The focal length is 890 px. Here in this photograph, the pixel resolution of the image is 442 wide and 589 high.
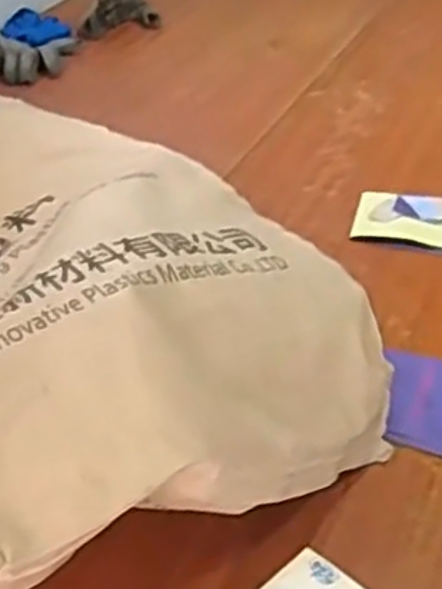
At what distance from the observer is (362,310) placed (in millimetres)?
668

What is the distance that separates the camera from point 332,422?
60.1 cm

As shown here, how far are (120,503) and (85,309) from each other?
0.147m

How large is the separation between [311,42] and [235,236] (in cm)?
72.2

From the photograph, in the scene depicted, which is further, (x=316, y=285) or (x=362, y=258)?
(x=362, y=258)

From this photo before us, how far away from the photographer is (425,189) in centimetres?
98.8

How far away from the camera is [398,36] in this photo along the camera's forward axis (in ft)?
4.335

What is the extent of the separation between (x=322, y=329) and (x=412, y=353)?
15.8cm

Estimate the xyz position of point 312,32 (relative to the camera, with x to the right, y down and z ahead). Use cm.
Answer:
(13.5, -39.0, 134.7)

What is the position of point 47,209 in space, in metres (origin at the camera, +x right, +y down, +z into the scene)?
(-0.152, -0.075, 0.772)

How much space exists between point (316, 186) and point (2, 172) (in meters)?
0.345

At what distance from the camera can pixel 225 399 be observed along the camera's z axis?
53.6 centimetres

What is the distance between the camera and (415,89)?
116.1 cm

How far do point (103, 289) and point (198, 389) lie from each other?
95 mm

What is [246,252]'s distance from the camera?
0.664 metres

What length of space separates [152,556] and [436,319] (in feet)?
1.165

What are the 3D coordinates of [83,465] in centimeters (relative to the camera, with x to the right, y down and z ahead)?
(-7.2, 8.9, 45.7)

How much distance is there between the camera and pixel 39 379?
50.1 centimetres

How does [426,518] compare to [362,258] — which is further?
[362,258]

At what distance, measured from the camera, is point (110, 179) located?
0.741 m
